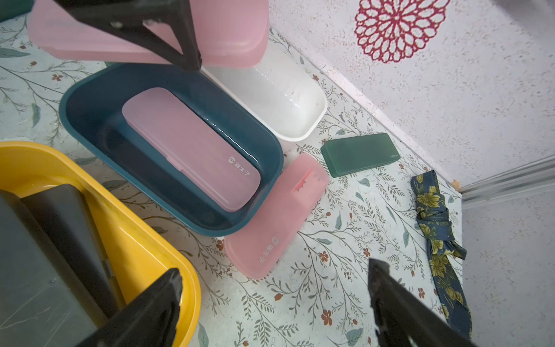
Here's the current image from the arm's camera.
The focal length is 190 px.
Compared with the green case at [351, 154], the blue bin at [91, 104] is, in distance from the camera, closer.
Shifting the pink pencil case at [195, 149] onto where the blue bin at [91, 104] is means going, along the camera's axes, 110 mm left, 48 mm up and 45 mm back.
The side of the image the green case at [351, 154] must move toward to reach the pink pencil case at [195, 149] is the left.
